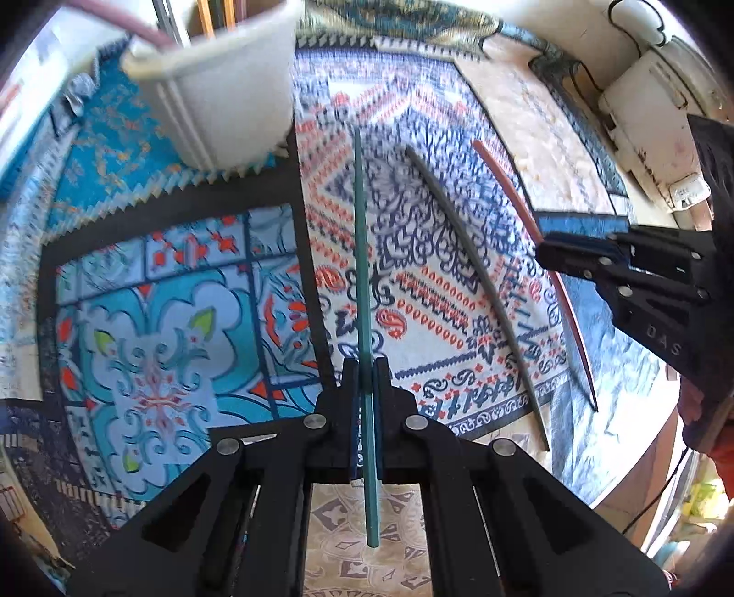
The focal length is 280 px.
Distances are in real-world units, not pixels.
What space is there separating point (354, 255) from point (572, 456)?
0.235 meters

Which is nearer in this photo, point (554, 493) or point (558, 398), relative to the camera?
point (554, 493)

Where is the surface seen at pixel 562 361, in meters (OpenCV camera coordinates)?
(0.145, 0.049, 0.169)

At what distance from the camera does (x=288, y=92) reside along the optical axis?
0.131 m

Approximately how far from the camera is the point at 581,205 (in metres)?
0.210

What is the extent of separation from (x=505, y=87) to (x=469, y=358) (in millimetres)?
300

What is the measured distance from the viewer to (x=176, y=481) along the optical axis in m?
0.049

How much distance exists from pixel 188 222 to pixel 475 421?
208 millimetres

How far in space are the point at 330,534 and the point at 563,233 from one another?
232 mm

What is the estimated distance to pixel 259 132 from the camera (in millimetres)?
133

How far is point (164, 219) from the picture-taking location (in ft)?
0.443

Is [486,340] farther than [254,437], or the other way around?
[486,340]

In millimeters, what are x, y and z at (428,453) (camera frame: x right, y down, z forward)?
(17, 43, 68)

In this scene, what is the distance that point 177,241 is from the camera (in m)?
0.135

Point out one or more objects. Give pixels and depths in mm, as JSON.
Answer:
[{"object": "green chopstick", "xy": [362, 256], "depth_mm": 141}]

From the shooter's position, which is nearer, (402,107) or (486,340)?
(486,340)

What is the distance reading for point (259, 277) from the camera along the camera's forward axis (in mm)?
141

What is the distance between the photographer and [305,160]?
15.9 centimetres
